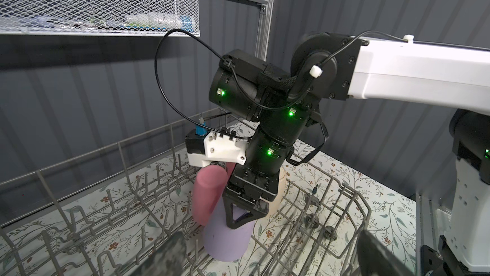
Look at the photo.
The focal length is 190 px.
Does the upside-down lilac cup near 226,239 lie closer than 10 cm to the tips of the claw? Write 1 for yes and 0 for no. 0
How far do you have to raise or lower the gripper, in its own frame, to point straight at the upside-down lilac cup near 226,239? 19.2 cm down
